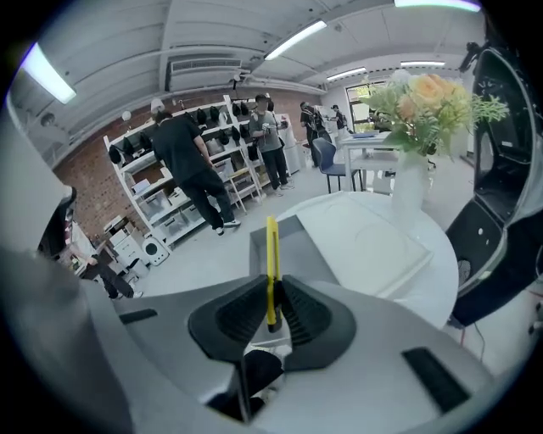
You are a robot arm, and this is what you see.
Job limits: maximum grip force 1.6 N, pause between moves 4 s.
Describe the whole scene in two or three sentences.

This is a bright workshop-like room with a white ceiling, strip lights and a brick wall lined with white shelves holding dark items and bins. Several people are standing around in the background. In front of the gripper is a round white table with a vase of flowers and a grey tray on it.

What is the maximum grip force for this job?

1.6 N

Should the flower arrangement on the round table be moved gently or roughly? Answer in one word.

Gently

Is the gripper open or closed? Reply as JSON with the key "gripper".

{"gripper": "closed"}

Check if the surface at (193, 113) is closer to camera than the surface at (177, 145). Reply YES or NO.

NO

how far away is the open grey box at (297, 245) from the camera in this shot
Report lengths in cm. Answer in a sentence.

It's roughly 31 cm from the lens.

